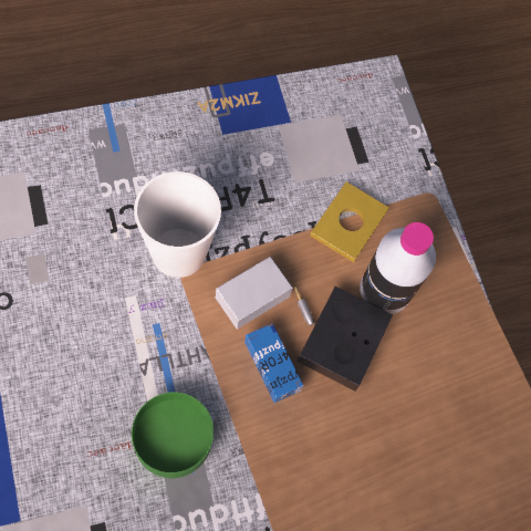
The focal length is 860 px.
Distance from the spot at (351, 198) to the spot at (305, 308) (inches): 5.8
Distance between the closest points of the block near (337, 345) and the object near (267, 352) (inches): 0.4
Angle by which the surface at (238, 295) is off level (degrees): 0
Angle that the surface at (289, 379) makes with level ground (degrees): 0
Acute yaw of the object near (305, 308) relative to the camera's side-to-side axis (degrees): 67
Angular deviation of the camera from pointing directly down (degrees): 23
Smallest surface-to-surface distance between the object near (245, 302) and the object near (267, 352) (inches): 0.6
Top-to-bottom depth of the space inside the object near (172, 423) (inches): 1.1
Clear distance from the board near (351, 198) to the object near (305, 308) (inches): 2.5
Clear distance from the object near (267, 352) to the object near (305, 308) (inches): 1.5
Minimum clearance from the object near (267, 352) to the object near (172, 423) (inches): 2.8
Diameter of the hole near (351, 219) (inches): 1.2
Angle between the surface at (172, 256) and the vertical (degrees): 7
